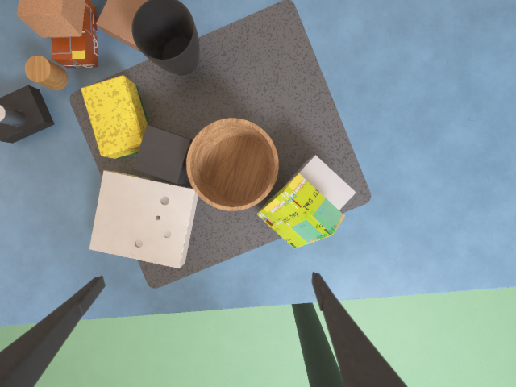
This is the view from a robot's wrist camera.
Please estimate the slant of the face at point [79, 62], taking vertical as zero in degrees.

1 deg.

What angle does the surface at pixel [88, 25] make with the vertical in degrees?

2 deg.

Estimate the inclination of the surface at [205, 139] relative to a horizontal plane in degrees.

88 deg.

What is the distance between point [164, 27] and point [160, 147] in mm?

155 mm.

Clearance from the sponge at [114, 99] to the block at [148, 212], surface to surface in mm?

17 mm.

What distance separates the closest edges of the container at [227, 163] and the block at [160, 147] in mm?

5 mm.

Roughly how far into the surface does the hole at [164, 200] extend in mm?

6 mm.

